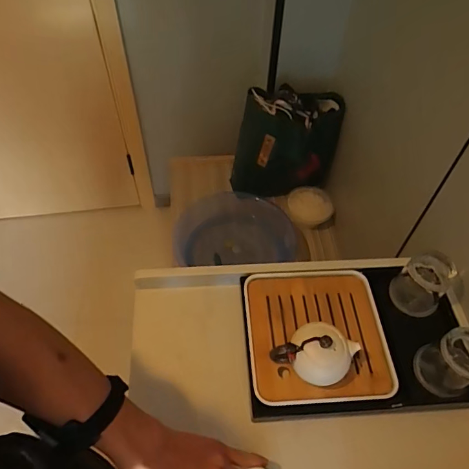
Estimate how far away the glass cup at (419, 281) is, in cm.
63.9
